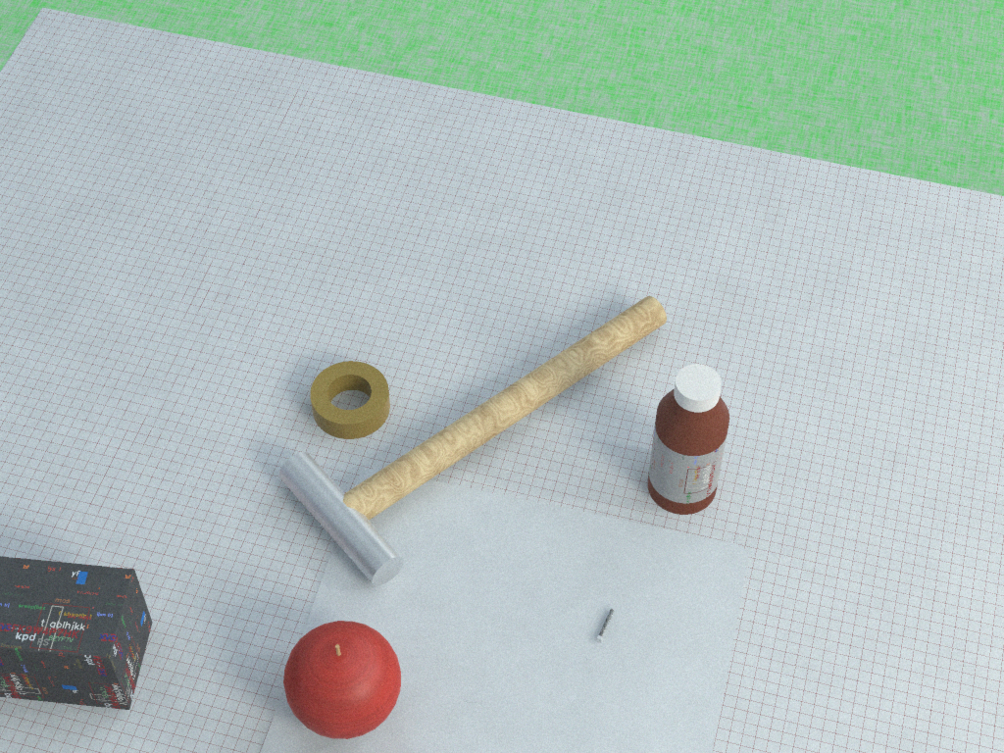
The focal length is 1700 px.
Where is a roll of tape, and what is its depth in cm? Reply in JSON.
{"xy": [355, 418], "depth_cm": 121.9}
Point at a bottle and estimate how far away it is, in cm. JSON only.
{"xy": [688, 442], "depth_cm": 112.4}
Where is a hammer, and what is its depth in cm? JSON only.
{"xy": [452, 444], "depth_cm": 119.9}
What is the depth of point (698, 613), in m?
1.145
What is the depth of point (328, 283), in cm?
132.0
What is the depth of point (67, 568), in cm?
108.3
